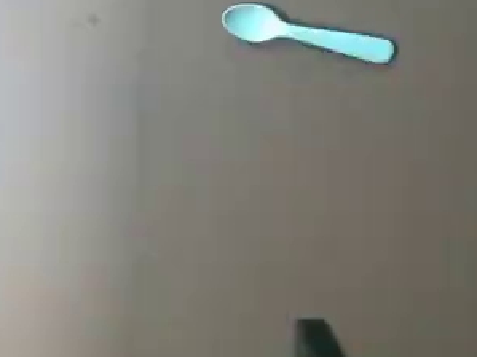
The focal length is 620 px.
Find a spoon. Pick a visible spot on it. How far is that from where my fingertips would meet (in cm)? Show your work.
Where the fingertips would meet: at (126, 329), depth ≈ 15.6 cm
Spoon: at (256, 23), depth ≈ 55.9 cm
Ahead = object depth - fingertip depth = 55.9 - 15.6 = 40.3 cm
Right of the fingertips ≈ 9.5 cm
Down from the fingertips ≈ -13.6 cm
Distance = √(ahead² + right² + down²) = √(40.3² + 9.5² + (-13.6)²) = 43.6 cm
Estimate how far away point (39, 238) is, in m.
0.619
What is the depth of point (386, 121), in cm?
57.0
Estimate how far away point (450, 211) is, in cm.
58.1
